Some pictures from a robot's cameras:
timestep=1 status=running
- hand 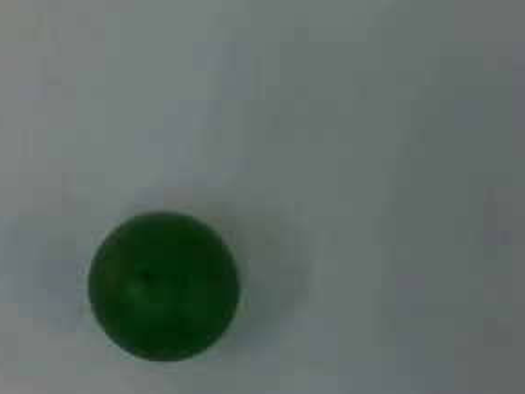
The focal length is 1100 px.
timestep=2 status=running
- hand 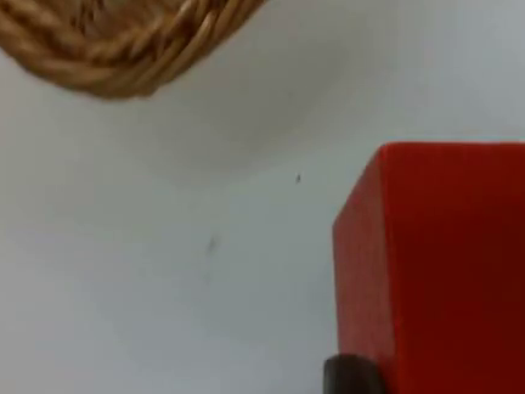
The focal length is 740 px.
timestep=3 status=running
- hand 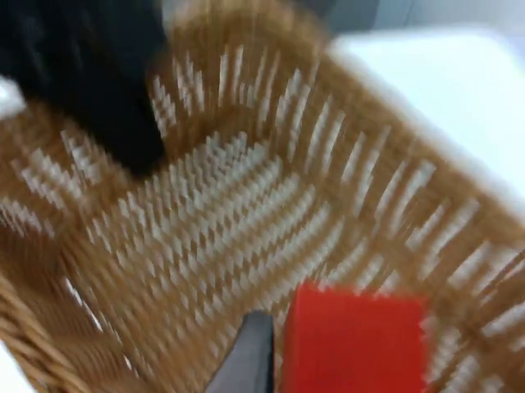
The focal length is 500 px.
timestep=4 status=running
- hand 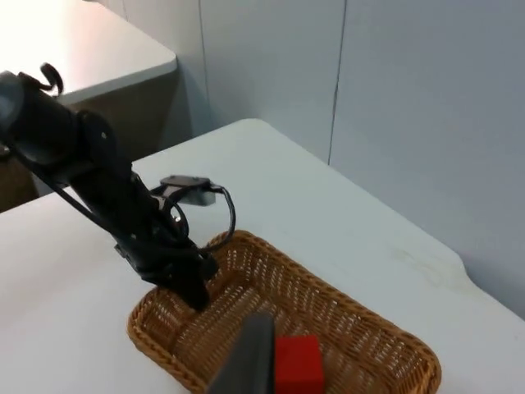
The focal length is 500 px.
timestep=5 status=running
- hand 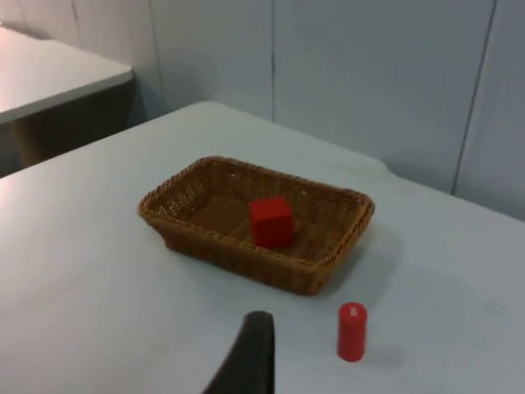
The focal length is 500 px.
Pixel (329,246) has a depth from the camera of 67.8 centimeters.
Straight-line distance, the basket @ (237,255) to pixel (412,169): 40.5 centimeters.
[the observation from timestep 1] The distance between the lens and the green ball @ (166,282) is 31.5 centimeters.
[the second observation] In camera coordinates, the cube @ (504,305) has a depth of 10.3 centimeters.
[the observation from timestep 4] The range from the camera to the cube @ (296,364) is 49.8 centimeters.
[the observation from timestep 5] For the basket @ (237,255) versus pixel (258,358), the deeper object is the basket @ (237,255).
